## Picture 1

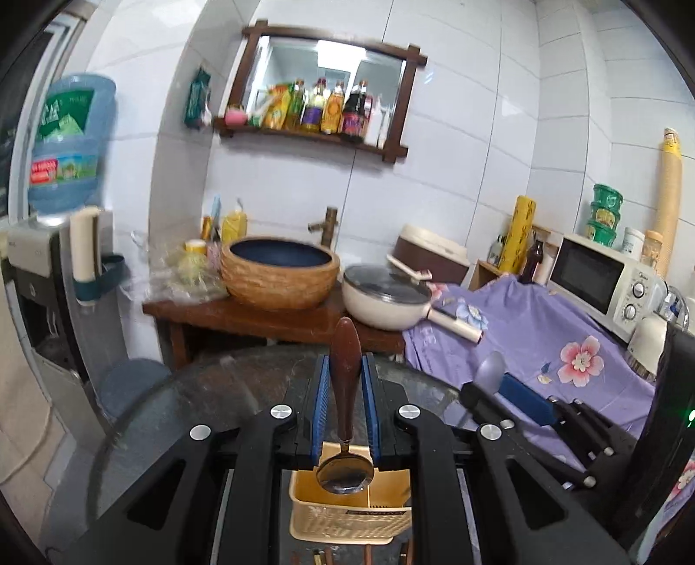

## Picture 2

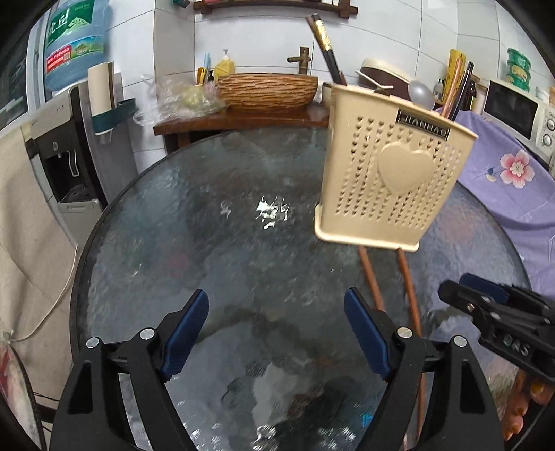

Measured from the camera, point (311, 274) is 0.197 metres away.
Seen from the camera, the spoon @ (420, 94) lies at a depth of 0.152 metres.
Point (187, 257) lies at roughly 0.204 metres from the camera.
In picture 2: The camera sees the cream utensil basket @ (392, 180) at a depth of 0.163 metres.
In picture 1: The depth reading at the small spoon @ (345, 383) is 0.115 metres.
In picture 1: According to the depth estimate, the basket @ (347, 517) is 0.176 metres from the camera.
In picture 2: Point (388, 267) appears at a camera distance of 0.203 metres.
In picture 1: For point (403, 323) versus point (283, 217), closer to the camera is point (403, 323).
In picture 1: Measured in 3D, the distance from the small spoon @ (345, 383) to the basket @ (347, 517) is 0.173 metres.
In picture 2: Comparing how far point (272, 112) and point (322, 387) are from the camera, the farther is point (272, 112).
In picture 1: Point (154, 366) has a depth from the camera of 0.716 metres.
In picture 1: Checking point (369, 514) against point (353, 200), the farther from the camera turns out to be point (353, 200).
